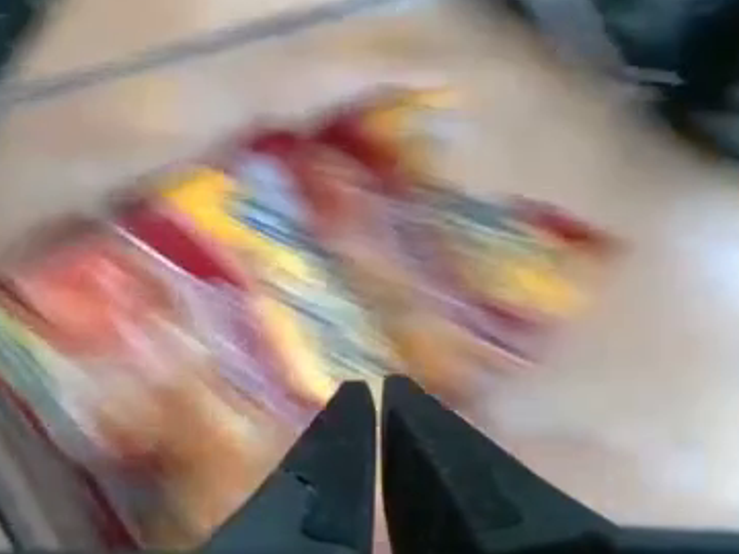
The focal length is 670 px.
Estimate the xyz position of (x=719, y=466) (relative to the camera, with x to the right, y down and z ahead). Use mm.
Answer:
(167, 91, 329)

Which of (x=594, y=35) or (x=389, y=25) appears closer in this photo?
(x=389, y=25)

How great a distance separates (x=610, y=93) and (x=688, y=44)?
0.068 metres

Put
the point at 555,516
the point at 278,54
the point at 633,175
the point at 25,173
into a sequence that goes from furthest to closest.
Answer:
the point at 633,175
the point at 278,54
the point at 25,173
the point at 555,516

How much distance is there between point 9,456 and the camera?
189mm

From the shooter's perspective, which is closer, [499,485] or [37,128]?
[499,485]

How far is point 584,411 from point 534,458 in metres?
0.037

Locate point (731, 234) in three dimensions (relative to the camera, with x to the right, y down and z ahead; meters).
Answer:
(0.206, -0.024, 0.398)

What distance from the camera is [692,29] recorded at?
41.8 centimetres

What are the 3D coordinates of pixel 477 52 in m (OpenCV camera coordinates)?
(0.054, -0.115, 0.353)

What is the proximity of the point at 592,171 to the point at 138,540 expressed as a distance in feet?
0.931

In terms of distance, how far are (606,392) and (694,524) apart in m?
0.072

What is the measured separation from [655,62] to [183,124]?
293mm

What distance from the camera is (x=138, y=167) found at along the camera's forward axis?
246mm

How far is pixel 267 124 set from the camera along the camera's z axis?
0.279m

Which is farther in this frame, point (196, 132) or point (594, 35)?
point (594, 35)

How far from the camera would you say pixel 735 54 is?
0.423m

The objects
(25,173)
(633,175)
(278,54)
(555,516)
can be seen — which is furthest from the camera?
(633,175)

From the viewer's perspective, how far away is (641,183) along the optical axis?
37.6 cm

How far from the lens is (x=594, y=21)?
1.345 feet

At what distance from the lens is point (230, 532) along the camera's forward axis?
0.058m

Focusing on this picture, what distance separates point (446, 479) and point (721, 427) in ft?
1.042

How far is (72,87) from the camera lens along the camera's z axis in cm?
24.4
